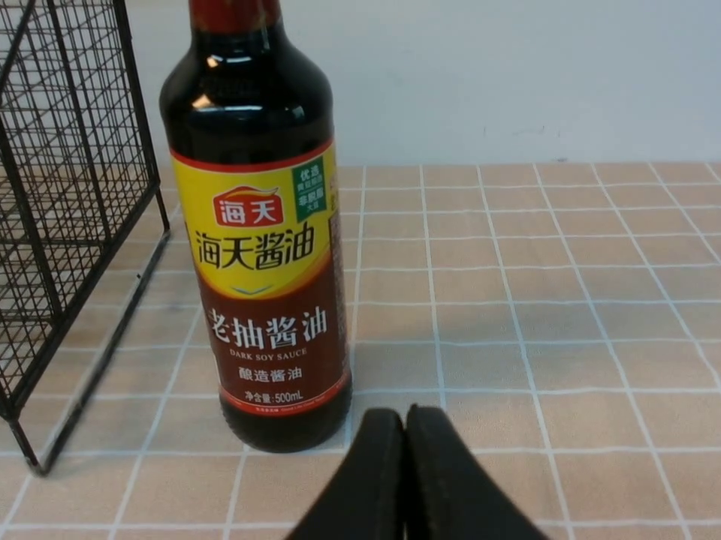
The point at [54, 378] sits 395 millimetres from the camera.
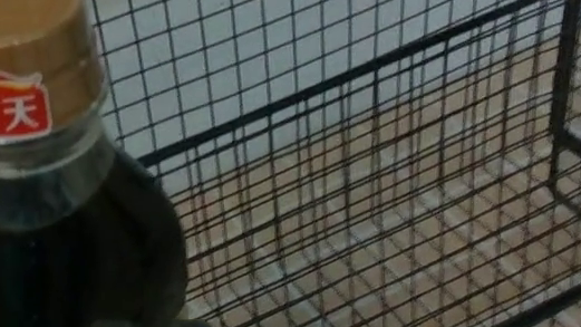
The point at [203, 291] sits 543 millimetres from the camera.
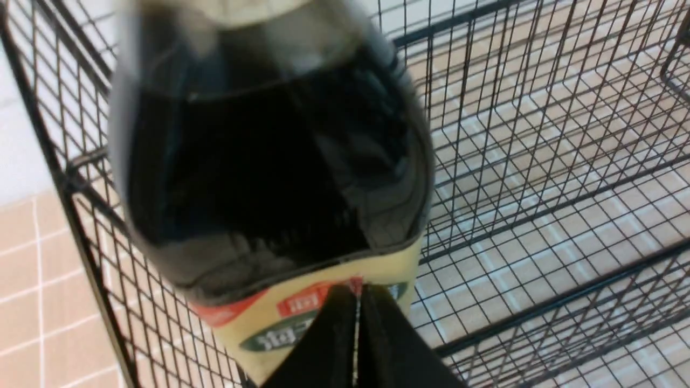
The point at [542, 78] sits 396 millimetres from the camera.
